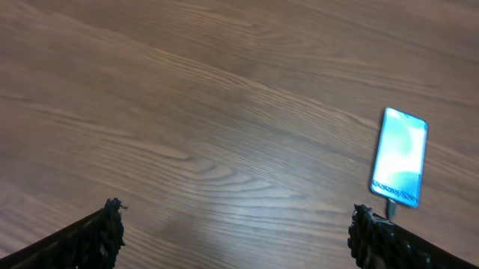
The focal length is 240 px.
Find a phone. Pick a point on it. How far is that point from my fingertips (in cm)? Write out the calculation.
Where the fingertips would meet: at (237, 221), depth: about 9.5 cm
Phone: at (397, 179), depth: about 38.0 cm
Forward = object depth - fingertip depth = 38.0 - 9.5 = 28.5 cm
Right of the fingertips: about 24.8 cm
Down from the fingertips: about 3.7 cm
Distance = sqrt(forward^2 + right^2 + down^2) = sqrt(28.5^2 + 24.8^2 + 3.7^2) = 38.0 cm
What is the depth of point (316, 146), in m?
0.395
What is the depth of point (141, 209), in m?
0.339
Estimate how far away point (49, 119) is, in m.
0.370
